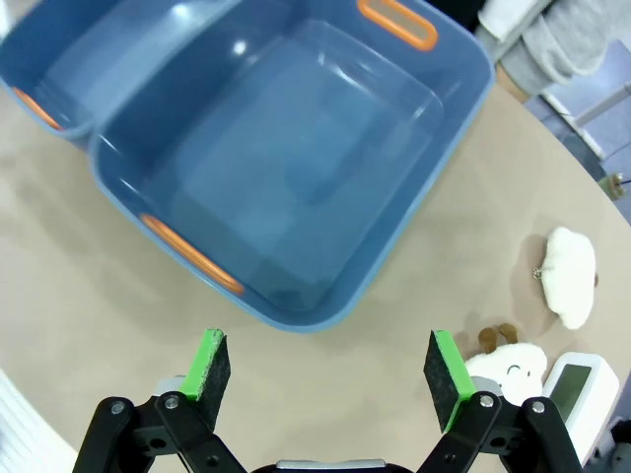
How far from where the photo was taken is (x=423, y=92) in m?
0.332

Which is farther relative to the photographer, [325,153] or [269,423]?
[325,153]

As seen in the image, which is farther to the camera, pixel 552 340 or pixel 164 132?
pixel 552 340

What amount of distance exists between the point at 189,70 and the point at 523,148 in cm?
34.8

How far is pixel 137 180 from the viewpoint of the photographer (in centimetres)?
28.3

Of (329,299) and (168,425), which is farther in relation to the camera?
(329,299)

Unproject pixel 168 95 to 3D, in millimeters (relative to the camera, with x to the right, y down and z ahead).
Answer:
(-116, -117, 247)

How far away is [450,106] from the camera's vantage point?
12.32 inches

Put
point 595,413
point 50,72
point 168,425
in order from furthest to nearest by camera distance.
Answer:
1. point 50,72
2. point 595,413
3. point 168,425

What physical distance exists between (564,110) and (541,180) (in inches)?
73.82

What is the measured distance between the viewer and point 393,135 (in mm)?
324

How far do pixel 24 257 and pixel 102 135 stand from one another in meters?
0.187

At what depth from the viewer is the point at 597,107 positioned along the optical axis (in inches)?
58.40

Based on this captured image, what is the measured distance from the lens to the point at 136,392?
0.269m

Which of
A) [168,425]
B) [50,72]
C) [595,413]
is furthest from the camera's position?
[50,72]

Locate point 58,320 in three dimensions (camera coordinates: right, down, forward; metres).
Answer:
(-0.244, 0.073, 0.270)

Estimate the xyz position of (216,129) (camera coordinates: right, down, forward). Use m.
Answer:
(-0.092, -0.105, 0.309)

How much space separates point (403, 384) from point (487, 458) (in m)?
0.132

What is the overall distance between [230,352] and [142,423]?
20.0 centimetres

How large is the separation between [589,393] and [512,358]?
0.093 m

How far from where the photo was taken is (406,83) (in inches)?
13.14

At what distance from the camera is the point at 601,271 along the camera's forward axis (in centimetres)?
33.0

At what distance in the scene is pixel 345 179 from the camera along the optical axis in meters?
0.312
